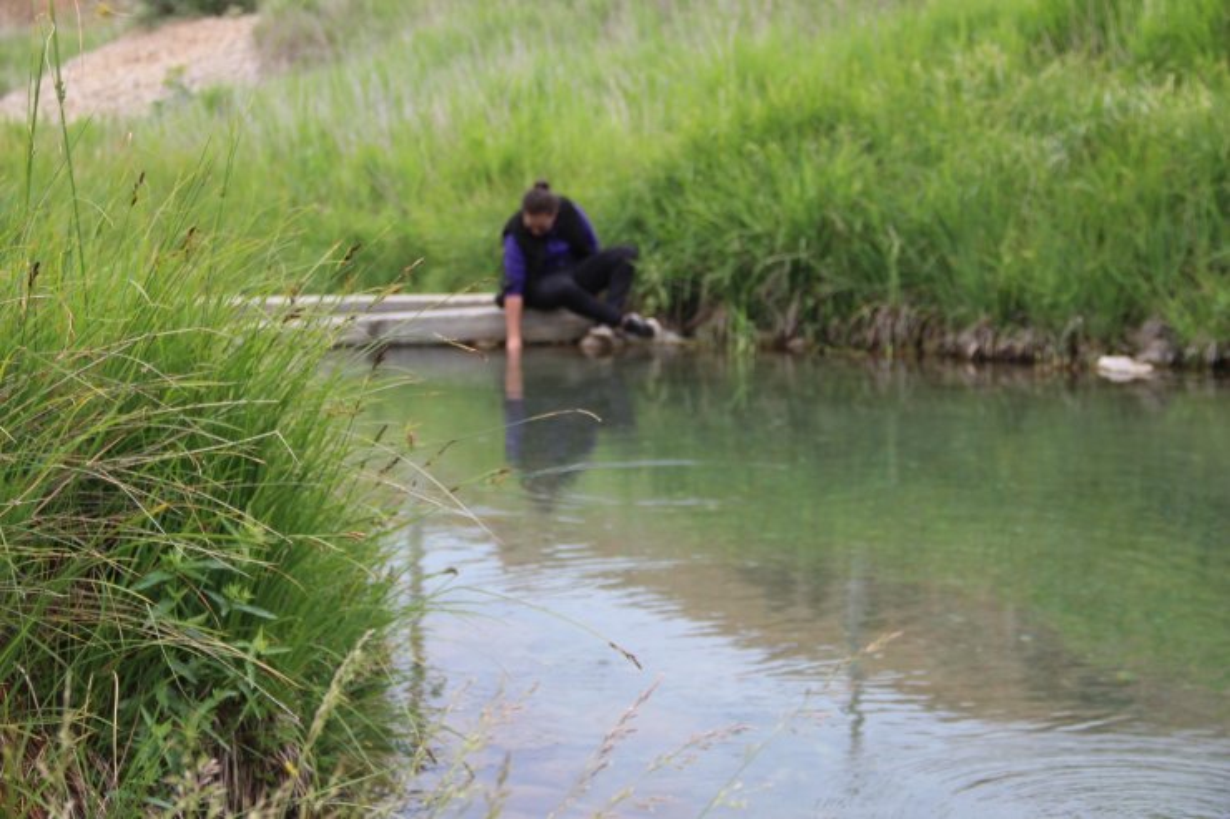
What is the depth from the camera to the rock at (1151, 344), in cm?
1167.2
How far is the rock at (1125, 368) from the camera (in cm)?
1153.9
